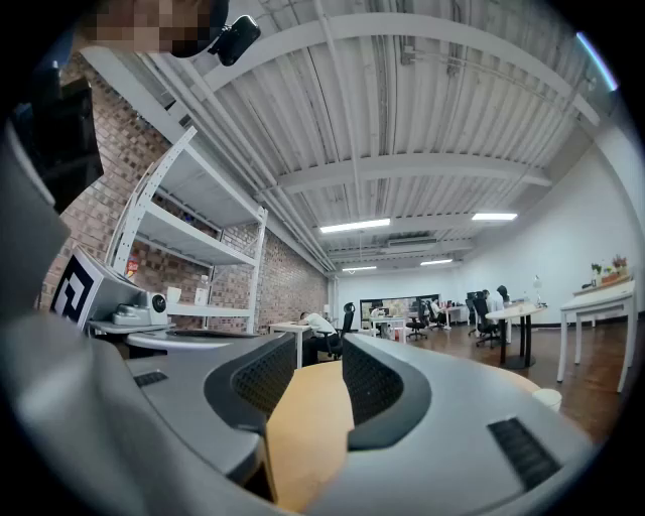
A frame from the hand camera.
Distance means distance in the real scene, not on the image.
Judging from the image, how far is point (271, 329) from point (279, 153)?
Somewhere around 247 cm.
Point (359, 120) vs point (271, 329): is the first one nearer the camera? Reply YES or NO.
YES
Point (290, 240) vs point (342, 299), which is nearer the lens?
The nearer one is point (290, 240).
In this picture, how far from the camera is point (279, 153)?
166 cm.
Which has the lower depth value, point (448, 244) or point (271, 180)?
Point (271, 180) is nearer the lens.
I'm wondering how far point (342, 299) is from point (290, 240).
roughly 276 cm
